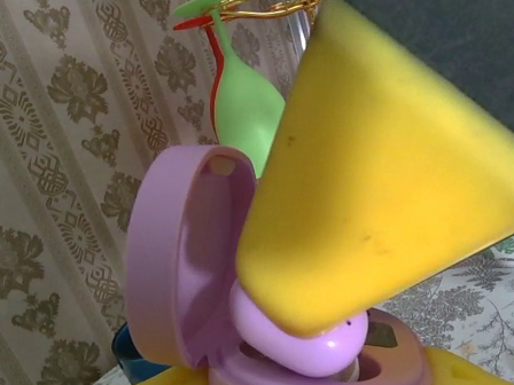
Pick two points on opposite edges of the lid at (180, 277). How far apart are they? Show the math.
Actual size ~ 3.5 cm
Edge pixels: (168, 363), (200, 145)
Size in the image = sqrt((200 - 168)**2 + (363 - 145)**2) = 220 px
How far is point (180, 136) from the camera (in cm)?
59.8
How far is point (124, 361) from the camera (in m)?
0.36
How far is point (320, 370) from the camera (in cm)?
6.4
